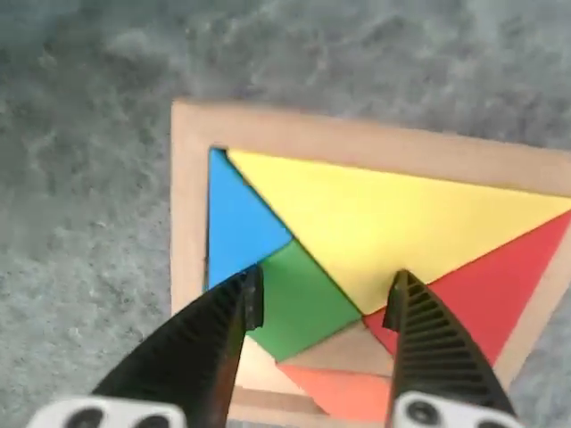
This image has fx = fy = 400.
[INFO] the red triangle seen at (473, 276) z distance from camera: 125mm.
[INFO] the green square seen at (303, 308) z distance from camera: 133mm.
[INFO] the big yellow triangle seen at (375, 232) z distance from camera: 118mm.
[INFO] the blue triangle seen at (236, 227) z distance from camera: 119mm.
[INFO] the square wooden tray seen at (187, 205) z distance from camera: 118mm.
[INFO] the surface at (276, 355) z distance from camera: 146mm.
